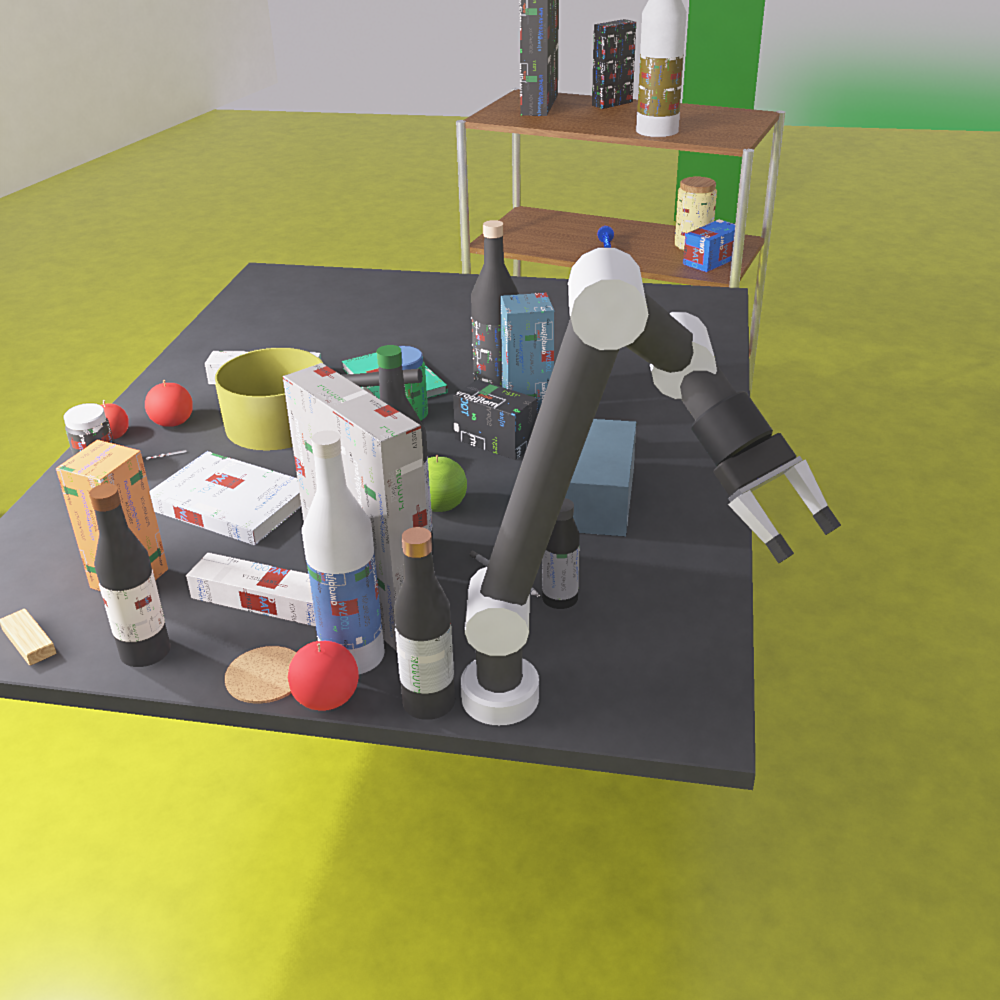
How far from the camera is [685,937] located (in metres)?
1.716

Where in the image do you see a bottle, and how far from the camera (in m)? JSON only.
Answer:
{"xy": [562, 561], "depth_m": 1.342}

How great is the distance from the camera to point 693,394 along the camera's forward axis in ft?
3.732

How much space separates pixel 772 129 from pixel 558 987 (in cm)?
472.8

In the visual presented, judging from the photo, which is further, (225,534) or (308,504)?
(225,534)

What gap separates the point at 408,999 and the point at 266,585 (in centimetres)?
70.7

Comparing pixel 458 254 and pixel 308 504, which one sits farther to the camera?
pixel 458 254

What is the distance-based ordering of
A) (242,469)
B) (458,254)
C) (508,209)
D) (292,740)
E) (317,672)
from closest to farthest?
1. (317,672)
2. (242,469)
3. (292,740)
4. (458,254)
5. (508,209)

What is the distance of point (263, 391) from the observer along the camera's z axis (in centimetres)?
183.7

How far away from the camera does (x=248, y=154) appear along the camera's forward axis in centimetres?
524.4

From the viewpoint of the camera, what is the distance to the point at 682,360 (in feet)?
3.654

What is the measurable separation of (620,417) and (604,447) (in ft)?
0.814

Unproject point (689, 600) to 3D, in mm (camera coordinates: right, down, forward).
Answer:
(240, 127, 1393)

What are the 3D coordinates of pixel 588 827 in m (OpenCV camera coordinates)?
(0.152, 0.564, 1.897)

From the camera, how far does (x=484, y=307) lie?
5.642 feet

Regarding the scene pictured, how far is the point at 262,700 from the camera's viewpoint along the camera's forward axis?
1253 millimetres

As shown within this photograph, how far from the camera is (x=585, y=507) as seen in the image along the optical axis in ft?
4.901

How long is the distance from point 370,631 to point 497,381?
0.639 metres
